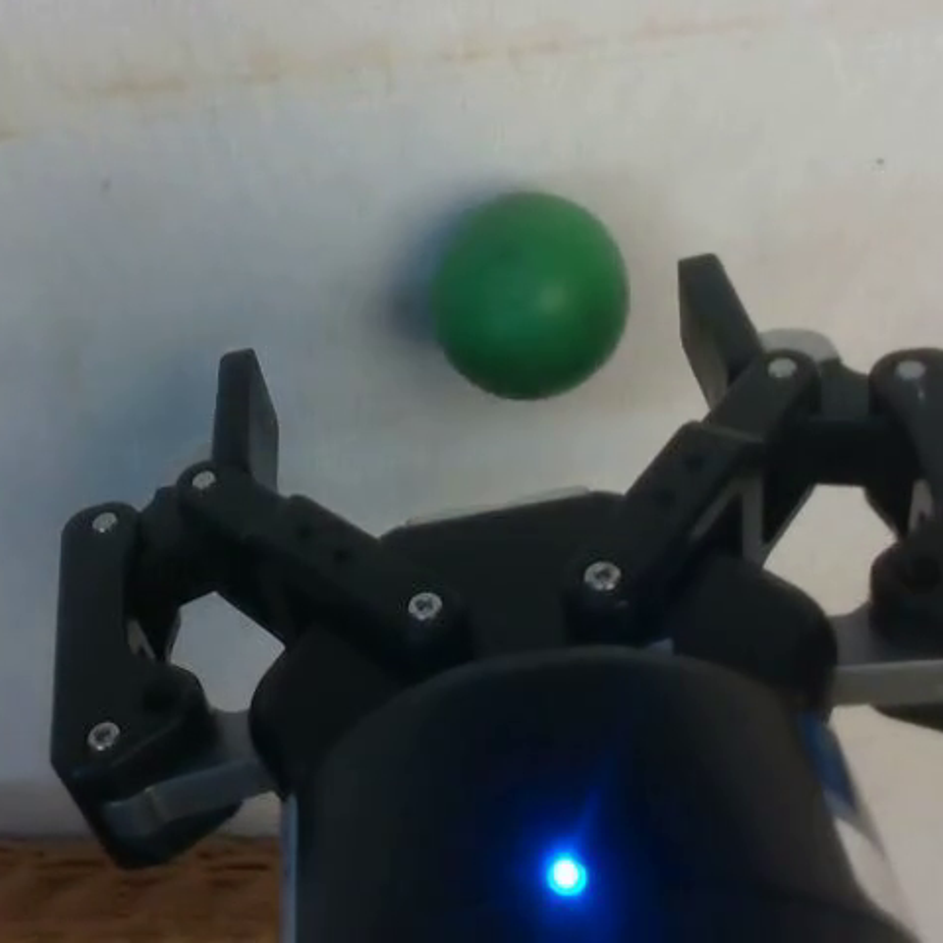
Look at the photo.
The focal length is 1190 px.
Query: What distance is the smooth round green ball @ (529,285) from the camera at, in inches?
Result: 9.3 in
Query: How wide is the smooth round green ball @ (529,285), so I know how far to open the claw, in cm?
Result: 3.9 cm
